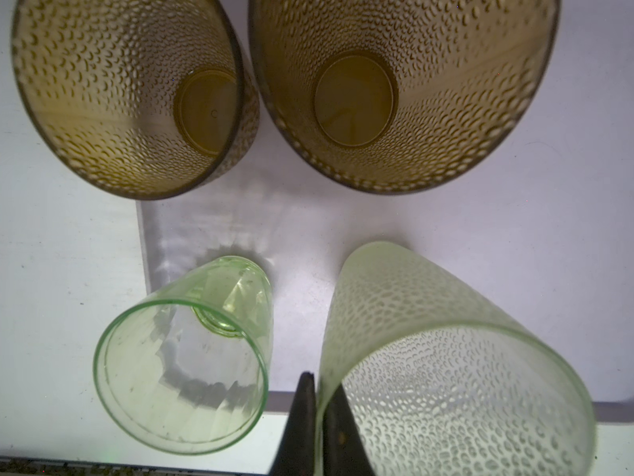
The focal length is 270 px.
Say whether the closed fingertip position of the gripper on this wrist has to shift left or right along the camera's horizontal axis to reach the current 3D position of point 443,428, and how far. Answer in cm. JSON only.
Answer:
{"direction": "right", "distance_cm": 5.3}

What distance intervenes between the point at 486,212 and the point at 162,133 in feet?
0.658

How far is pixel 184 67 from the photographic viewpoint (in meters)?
0.145

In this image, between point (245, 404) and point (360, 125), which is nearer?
point (245, 404)

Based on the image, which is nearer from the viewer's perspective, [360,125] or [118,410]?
[118,410]

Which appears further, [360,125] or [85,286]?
[85,286]

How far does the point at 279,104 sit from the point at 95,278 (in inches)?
7.71

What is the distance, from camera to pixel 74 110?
0.331 feet

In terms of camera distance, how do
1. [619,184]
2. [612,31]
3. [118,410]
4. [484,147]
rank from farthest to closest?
[619,184] → [612,31] → [118,410] → [484,147]

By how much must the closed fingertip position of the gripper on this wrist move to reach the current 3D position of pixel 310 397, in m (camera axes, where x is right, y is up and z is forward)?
(-0.002, 0.004, -0.015)

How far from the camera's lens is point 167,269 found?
184 millimetres

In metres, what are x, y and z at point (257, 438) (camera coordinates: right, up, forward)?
(-0.050, -0.158, 0.229)

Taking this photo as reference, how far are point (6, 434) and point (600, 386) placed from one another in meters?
0.480

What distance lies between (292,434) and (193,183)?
0.259 ft

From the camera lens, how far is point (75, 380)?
0.211m

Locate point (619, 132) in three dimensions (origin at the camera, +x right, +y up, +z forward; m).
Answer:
(0.184, 0.060, 0.161)

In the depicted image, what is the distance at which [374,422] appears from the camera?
0.125 metres

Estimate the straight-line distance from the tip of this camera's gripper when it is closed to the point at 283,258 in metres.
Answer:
0.097

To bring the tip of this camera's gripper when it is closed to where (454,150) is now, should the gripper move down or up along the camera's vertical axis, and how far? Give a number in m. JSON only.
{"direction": "up", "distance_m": 0.074}

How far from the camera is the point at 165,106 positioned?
0.149 meters

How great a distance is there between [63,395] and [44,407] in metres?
0.021

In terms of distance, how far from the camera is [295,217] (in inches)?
6.93

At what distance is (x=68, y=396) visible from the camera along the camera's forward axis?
0.215 m

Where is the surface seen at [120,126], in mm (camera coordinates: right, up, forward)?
(-91, 48, 122)

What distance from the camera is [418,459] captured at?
11.0 cm

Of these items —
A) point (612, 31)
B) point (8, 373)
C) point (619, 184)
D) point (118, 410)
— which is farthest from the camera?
point (8, 373)

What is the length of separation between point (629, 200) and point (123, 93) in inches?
11.74
